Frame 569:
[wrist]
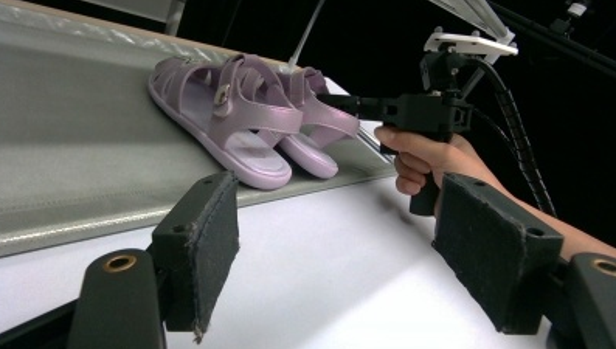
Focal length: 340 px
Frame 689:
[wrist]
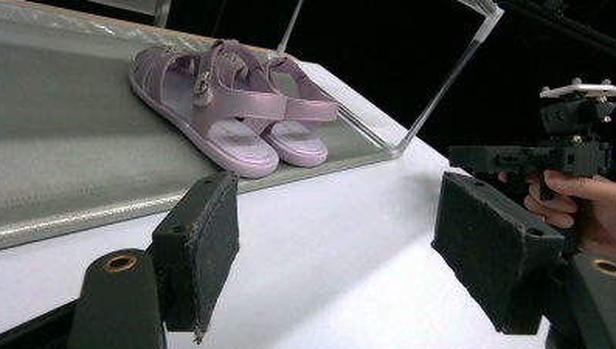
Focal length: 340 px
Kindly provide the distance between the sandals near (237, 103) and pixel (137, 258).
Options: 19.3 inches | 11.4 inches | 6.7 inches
6.7 inches

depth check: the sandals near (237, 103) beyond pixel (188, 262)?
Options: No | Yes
Yes

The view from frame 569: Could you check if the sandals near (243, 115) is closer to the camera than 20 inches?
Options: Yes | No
Yes

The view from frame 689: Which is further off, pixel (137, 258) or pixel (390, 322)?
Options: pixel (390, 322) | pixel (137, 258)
pixel (390, 322)

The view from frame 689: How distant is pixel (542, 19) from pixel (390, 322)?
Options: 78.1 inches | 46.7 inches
46.7 inches

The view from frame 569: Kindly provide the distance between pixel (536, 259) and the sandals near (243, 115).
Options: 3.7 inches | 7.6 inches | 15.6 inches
7.6 inches

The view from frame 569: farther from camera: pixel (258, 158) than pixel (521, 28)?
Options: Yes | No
No

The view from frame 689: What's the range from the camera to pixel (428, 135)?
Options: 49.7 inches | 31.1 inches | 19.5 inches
49.7 inches

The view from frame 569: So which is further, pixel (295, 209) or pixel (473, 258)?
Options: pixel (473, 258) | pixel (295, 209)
pixel (295, 209)

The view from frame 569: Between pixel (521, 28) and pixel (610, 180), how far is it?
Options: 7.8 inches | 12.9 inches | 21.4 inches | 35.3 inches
21.4 inches

